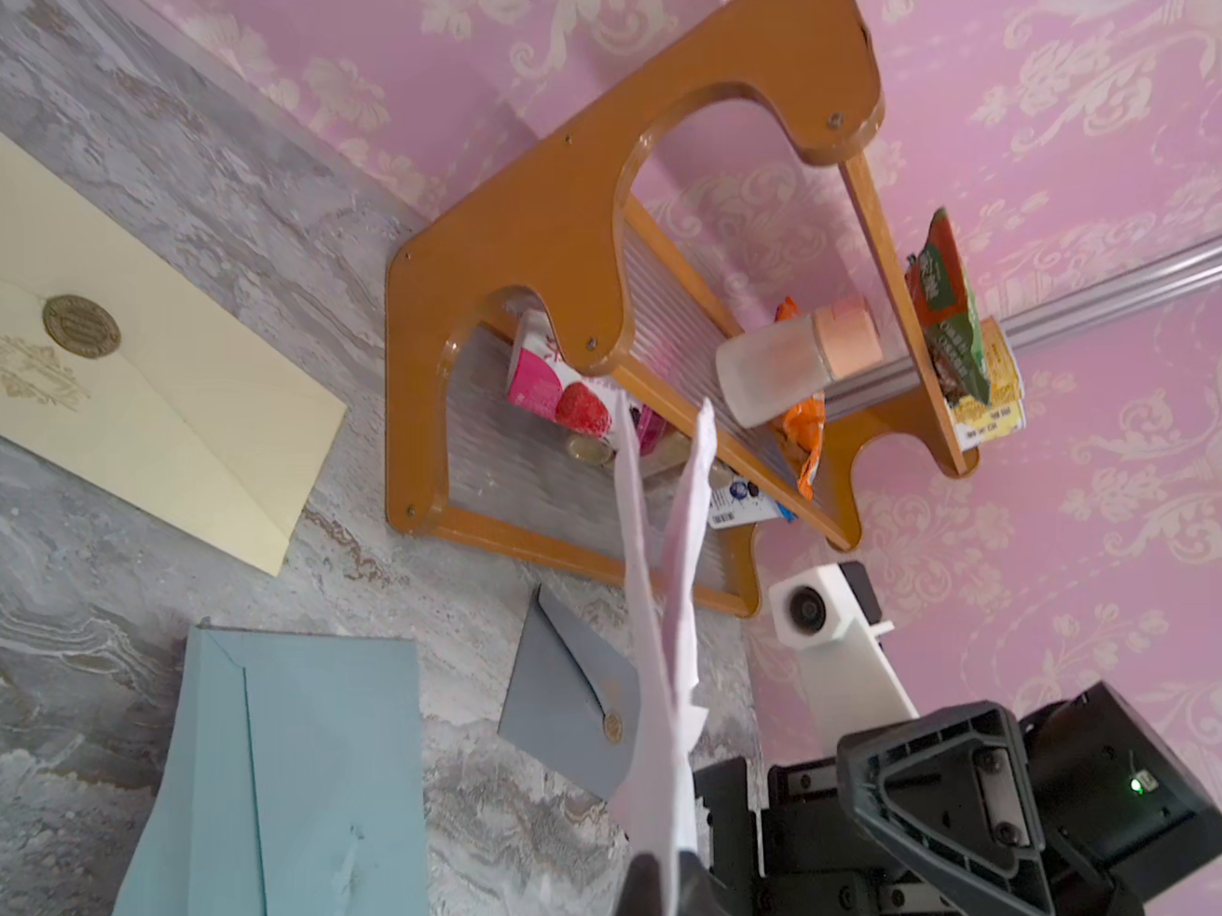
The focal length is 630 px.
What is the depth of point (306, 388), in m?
0.342
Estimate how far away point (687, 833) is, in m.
0.092
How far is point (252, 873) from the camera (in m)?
0.260
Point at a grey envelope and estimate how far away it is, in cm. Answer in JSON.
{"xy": [569, 710], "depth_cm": 45.8}
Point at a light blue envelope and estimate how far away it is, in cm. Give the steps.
Location: (301, 846)
Edge pixels: (131, 860), (427, 860)
Size in the image = 427 - 131 = 296 px
Real size ~ 12.9 cm
Depth = focal length * real size / size in the image = 630 * 12.9 / 296 = 27.5 cm
